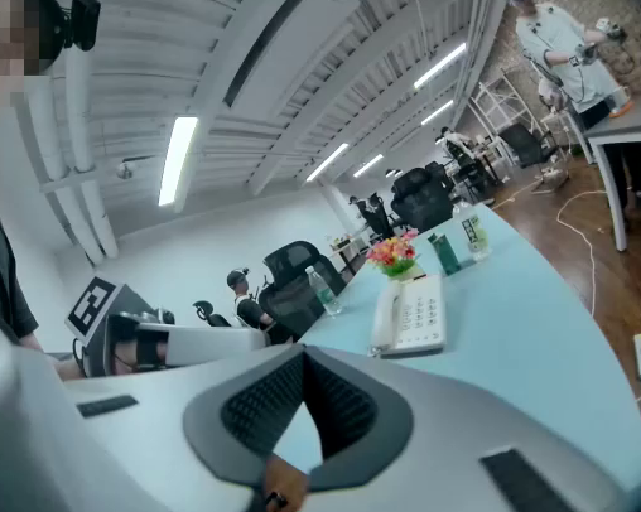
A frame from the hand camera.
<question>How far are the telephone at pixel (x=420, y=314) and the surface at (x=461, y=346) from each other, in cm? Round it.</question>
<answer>11cm</answer>
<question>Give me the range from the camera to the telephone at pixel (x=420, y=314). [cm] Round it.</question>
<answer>39cm</answer>
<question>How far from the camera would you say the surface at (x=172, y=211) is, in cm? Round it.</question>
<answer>246cm</answer>
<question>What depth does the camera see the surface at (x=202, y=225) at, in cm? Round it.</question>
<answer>274cm</answer>
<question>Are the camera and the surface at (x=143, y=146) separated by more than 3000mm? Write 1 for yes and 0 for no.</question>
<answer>0</answer>
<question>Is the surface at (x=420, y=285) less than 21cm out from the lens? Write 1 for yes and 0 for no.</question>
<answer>0</answer>
